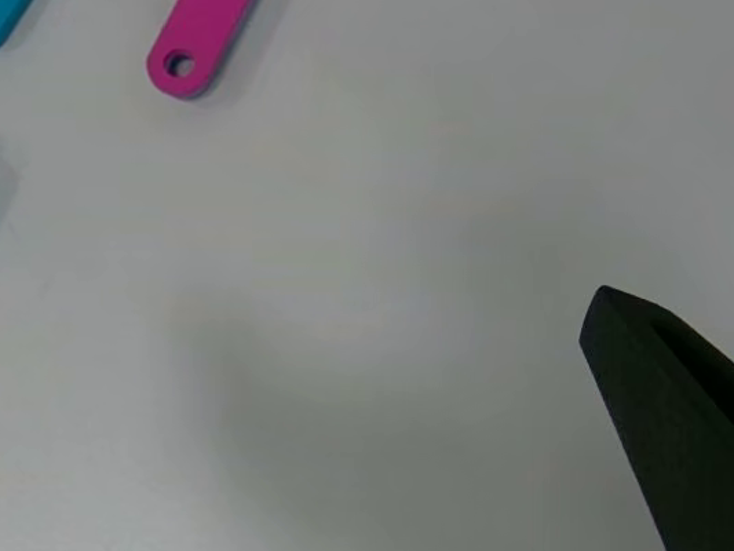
The range from the camera to the point at (139, 467) is 25.1 cm.
The distance from the camera to the point at (292, 160) is 28.0 cm.
The point at (416, 354) has a depth from the camera of 26.6 cm.
The point at (441, 229) appears at a camera distance of 27.7 cm.
The actual distance between the point at (157, 222) and the point at (346, 393) is close to 7.7 cm.
Measured in 3D, the distance from the point at (441, 229) to the point at (380, 76) is 5.2 cm.
In the real scene, the point at (416, 354) and the point at (139, 467) are separated by 8.6 cm, point to point.
